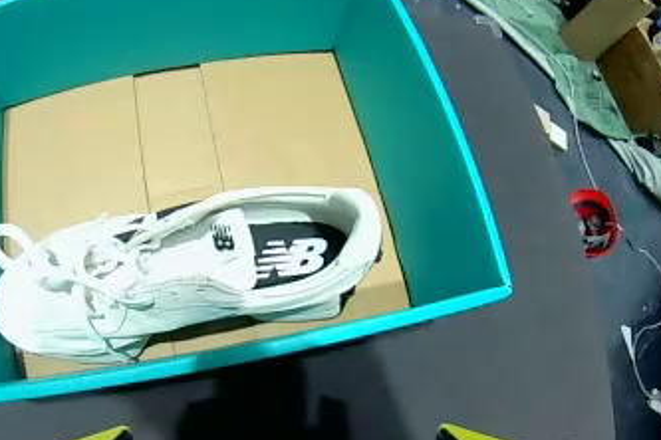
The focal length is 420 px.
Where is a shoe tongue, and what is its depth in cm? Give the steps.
Location: (217, 252)
Edges: (161, 248), (253, 248)
Apparent span = 253 - 161 = 92 px
True span ≈ 5.8 cm
Depth = focal length · true span / apparent span = 420 · 5.8 / 92 = 26.5 cm
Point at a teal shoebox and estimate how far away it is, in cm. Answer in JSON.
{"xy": [177, 14], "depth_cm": 30.0}
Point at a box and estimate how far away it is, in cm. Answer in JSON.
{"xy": [586, 26], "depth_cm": 138.9}
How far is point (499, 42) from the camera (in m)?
0.464
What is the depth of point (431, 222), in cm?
30.7
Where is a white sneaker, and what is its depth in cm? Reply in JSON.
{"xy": [106, 284], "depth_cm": 23.7}
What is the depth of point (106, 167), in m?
0.345
